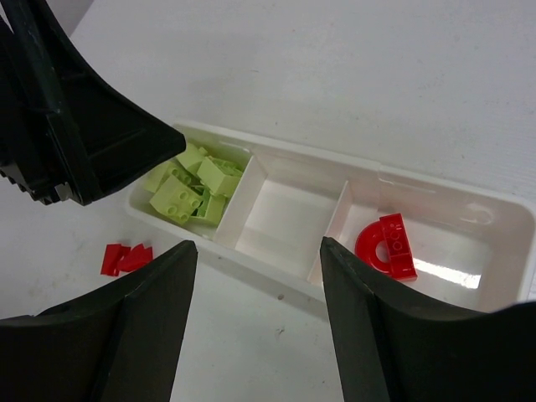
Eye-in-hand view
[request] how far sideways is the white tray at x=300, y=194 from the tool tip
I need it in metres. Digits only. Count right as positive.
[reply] +0.033
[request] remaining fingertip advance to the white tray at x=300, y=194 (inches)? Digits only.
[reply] 4.6
